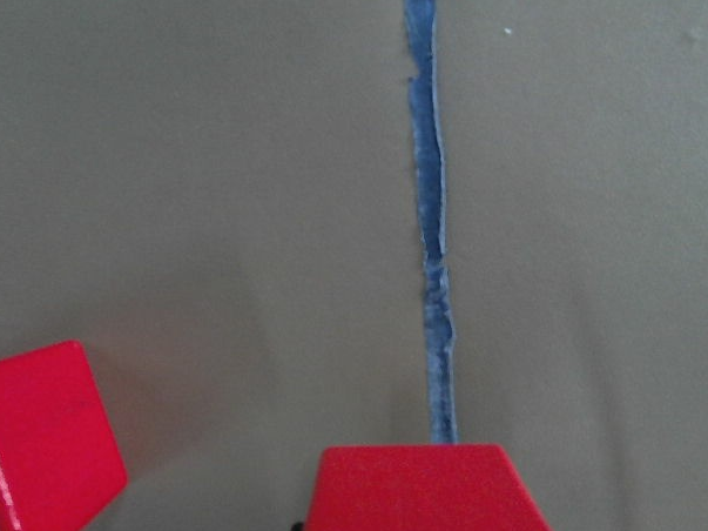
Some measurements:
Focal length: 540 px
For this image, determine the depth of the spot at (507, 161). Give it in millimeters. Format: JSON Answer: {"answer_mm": 166}
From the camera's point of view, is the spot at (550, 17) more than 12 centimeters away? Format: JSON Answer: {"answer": true}
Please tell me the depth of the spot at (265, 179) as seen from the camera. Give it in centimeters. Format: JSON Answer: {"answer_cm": 16.9}
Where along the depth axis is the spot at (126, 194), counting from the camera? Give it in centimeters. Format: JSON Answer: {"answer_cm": 17.1}
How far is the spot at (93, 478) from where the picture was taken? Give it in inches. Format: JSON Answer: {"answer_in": 6.1}
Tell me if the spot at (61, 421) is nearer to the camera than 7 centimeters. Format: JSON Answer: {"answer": false}
